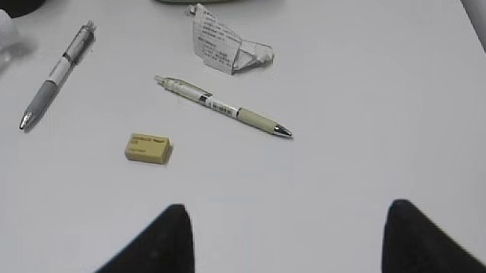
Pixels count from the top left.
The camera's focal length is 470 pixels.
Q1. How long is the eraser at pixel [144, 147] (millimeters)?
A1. That's around 36 mm.

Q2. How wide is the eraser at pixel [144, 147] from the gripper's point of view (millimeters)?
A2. Just about 23 mm.

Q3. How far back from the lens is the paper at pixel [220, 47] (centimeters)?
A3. Roughly 46.0 cm from the viewpoint.

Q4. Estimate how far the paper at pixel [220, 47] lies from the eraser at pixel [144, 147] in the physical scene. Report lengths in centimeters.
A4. Roughly 12.8 cm in a straight line.

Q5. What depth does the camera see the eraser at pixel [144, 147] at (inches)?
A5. It's 15.6 in away.

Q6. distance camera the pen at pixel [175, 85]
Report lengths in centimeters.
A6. Roughly 44.6 cm from the viewpoint.

